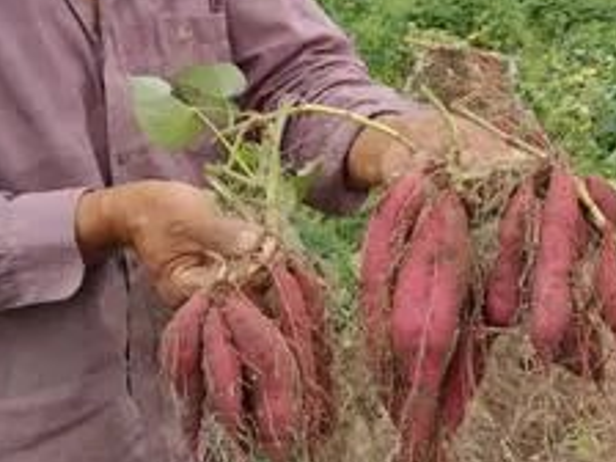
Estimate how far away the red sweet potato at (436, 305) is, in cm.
180.4
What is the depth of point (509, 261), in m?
1.84
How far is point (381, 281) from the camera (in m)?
1.86
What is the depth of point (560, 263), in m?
1.78
